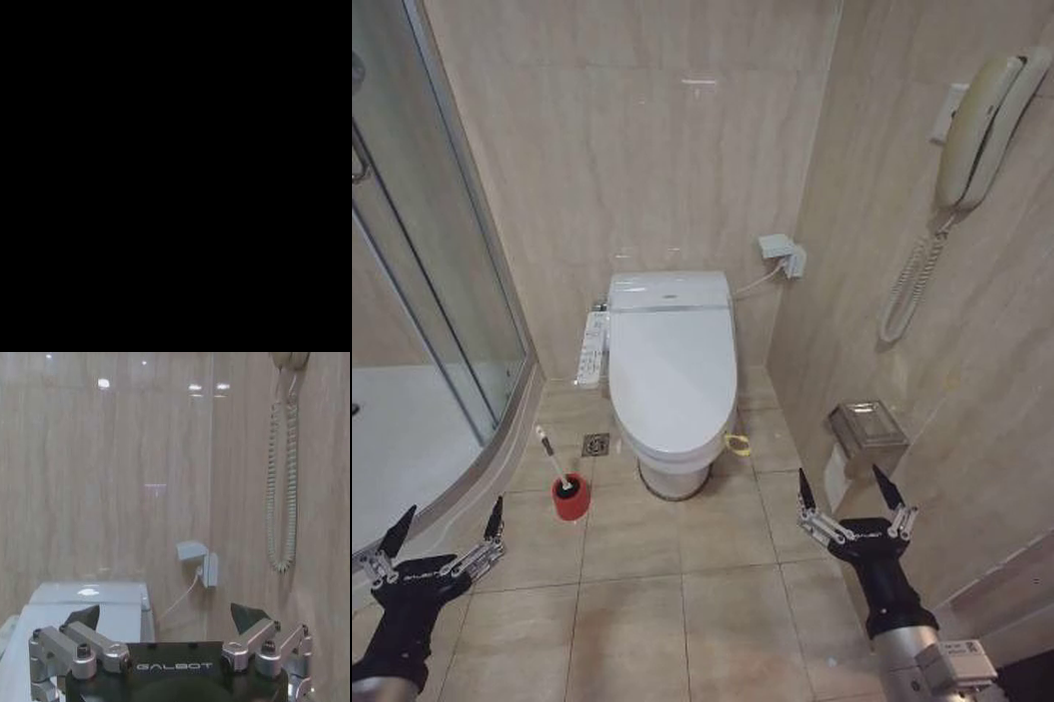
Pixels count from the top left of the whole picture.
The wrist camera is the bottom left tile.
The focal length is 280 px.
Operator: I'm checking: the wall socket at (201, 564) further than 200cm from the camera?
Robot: no
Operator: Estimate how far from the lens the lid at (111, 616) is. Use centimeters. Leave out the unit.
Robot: 78.8
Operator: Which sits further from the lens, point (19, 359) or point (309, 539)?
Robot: point (19, 359)
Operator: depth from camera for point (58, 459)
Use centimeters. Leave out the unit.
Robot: 113.6
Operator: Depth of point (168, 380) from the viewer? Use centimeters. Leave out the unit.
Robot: 117.5
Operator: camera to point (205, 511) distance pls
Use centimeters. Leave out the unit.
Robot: 117.3
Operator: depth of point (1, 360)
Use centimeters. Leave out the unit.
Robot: 110.1
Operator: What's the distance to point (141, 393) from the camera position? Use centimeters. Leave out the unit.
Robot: 116.7
